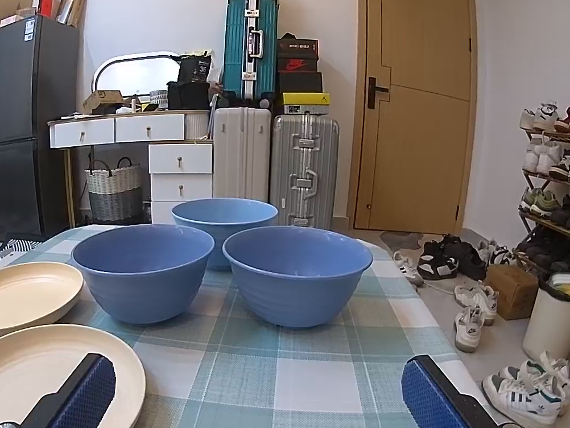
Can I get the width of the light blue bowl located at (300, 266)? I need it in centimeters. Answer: Roughly 13.7 cm
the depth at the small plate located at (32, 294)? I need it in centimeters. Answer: Roughly 45.8 cm
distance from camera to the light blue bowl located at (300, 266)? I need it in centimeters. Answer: Roughly 49.9 cm
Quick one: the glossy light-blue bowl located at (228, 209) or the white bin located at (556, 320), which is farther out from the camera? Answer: The white bin
